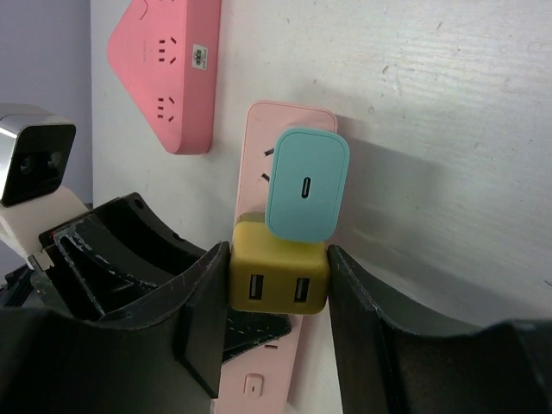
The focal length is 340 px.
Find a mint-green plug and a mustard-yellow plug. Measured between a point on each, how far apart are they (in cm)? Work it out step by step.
Mint-green plug: at (306, 185), depth ≈ 12.6 cm
Mustard-yellow plug: at (278, 274), depth ≈ 12.9 cm
Difference in the image plane ≈ 3.5 cm
Depth difference = 12.9 - 12.6 = 0.3 cm
Total distance = sqrt(difference in the image plane^2 + depth difference^2) = sqrt(3.5^2 + 0.3^2) = 3.5 cm
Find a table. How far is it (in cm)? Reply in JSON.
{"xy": [448, 103], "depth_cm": 13.6}
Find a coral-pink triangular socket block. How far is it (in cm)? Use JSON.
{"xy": [177, 61], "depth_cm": 24.4}
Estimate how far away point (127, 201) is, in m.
0.203
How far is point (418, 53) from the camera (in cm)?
14.2
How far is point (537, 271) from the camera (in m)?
0.119
